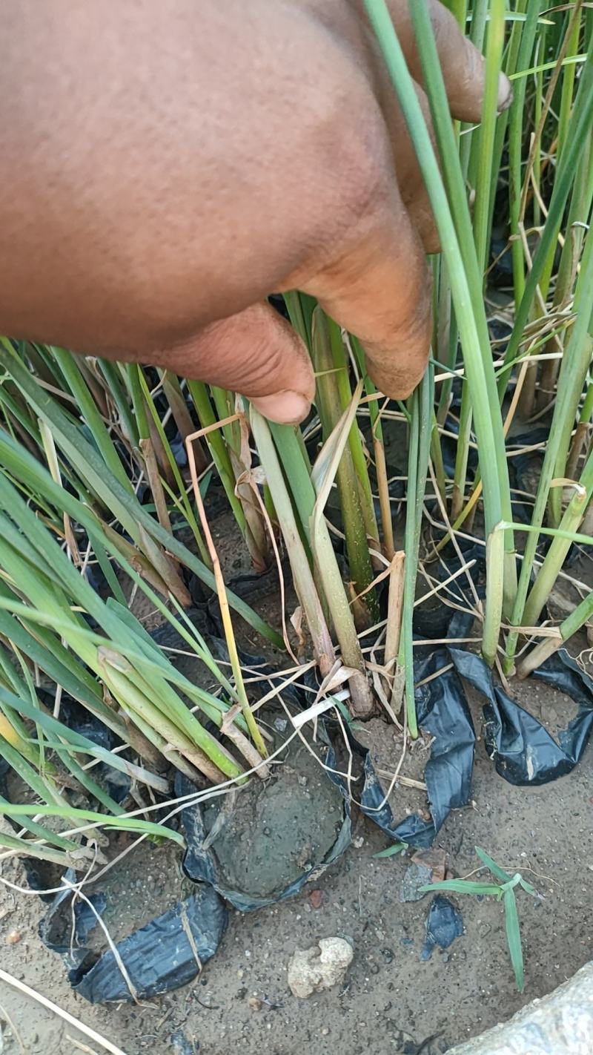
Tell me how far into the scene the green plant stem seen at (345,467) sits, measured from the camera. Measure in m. about 0.369 metres
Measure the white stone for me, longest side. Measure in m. about 0.031 metres
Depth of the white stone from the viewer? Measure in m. about 0.370 metres
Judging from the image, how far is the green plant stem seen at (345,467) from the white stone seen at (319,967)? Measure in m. about 0.214 metres
